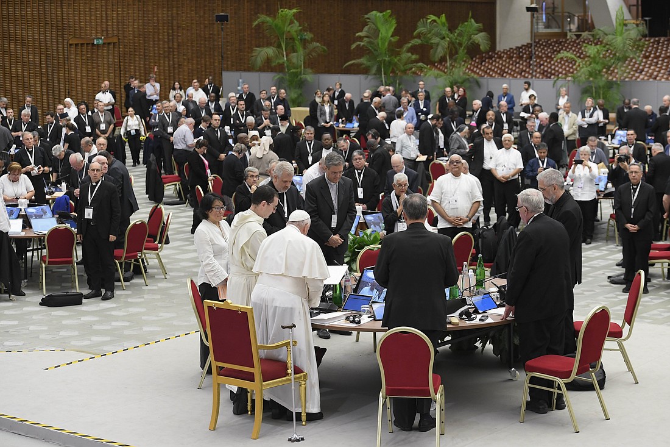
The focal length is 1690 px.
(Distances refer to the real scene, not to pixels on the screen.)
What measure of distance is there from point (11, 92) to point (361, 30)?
16.5 m

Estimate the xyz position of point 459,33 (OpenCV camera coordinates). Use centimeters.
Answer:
(384, -584, 5200)

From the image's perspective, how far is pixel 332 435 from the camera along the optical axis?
11073mm

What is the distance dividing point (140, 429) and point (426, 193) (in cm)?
1414

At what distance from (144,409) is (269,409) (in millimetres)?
902

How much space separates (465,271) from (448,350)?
203 cm

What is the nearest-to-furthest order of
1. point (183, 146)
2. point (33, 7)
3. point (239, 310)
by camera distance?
point (239, 310) < point (183, 146) < point (33, 7)

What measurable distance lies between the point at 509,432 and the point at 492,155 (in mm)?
14217

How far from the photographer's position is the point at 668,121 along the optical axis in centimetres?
3250

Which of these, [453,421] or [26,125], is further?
[26,125]

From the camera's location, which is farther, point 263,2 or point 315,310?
point 263,2

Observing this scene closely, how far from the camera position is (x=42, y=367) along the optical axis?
559 inches

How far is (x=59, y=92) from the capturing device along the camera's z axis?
4810 cm

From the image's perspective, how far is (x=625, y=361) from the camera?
13038mm

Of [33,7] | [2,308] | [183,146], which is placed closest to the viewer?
[2,308]

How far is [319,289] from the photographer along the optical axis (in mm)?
11405

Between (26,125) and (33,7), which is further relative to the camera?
(33,7)

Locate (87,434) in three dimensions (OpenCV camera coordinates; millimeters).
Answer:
(-1649, 1403, 11235)

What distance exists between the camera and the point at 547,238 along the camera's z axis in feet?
37.5

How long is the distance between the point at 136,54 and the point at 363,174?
103ft

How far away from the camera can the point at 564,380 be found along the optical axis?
11.1 m

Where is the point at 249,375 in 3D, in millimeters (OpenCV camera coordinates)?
(-557, 987, 10984)
